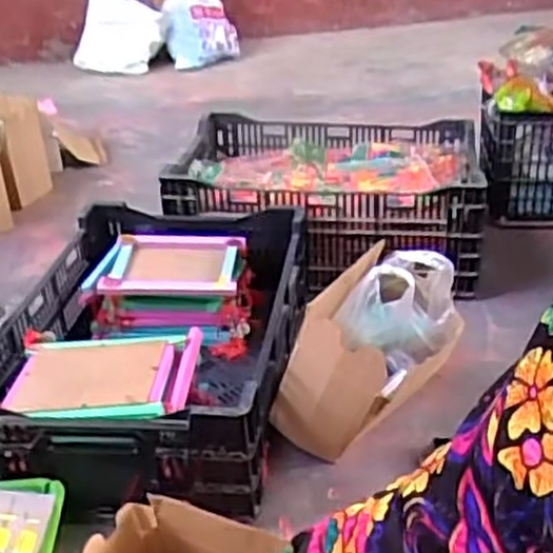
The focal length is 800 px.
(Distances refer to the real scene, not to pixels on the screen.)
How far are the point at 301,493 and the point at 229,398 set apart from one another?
244mm

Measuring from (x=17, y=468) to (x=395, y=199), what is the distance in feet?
2.56

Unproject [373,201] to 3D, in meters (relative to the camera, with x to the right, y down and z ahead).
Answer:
(0.181, -0.139, 1.481)

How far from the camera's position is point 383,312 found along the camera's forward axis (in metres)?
1.14

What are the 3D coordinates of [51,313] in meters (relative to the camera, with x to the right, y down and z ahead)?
(-0.372, 0.062, 1.387)

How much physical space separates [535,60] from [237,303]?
0.93m

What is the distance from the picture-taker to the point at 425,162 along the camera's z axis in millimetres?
1712

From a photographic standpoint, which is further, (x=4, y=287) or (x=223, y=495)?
(x=4, y=287)

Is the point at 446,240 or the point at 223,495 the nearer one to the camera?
the point at 223,495

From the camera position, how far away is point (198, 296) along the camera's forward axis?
138.3 centimetres

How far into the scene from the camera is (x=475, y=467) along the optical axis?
10.88 inches

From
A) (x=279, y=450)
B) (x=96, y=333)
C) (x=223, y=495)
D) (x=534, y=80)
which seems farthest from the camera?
(x=534, y=80)

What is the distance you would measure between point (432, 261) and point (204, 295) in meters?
0.46

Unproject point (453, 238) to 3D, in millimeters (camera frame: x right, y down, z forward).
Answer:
(334, -72, 1488)

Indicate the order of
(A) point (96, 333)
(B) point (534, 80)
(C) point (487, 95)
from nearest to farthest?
(A) point (96, 333) < (B) point (534, 80) < (C) point (487, 95)

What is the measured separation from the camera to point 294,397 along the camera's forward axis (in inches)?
44.08

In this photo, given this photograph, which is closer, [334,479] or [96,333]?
[334,479]

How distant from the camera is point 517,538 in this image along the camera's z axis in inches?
10.21

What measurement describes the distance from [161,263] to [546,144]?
88.1cm

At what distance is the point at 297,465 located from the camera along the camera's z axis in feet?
3.81

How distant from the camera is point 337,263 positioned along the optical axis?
155.4cm

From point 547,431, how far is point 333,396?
85.2 centimetres

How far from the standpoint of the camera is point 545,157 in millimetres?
1754
